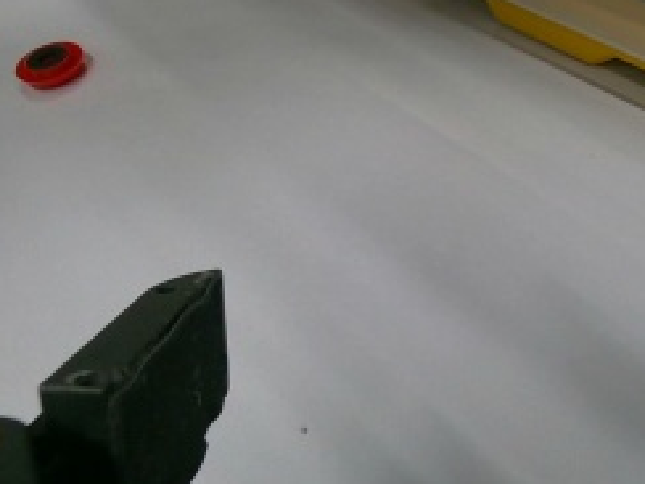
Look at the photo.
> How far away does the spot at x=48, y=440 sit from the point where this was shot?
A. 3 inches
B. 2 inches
A. 3 inches
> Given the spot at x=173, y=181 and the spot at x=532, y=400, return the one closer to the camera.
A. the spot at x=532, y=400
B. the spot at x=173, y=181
A. the spot at x=532, y=400
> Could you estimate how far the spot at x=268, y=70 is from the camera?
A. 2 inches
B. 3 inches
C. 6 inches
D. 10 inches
D. 10 inches
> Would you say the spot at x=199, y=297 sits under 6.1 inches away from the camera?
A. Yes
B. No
A. Yes
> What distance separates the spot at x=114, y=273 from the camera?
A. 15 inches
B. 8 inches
B. 8 inches
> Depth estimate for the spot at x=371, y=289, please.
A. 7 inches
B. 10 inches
A. 7 inches
